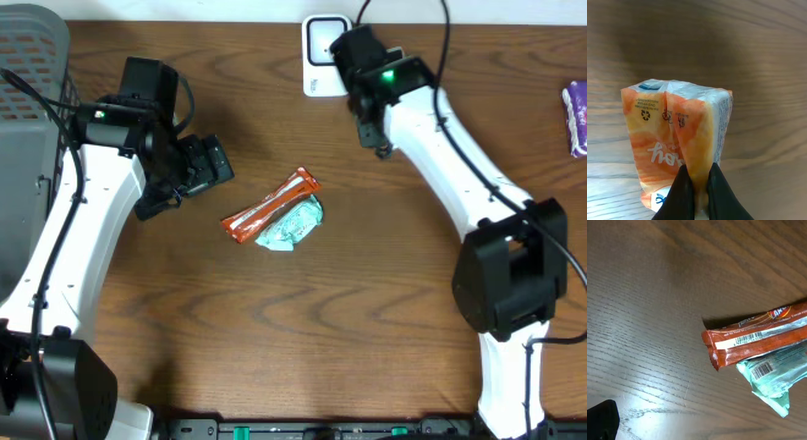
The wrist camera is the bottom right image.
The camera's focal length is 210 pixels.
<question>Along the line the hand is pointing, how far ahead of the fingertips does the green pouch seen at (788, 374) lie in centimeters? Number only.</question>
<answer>12.6</answer>
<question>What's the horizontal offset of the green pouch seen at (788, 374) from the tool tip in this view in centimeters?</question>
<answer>right: 8.0</answer>
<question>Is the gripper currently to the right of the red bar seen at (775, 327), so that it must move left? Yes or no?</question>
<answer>No</answer>
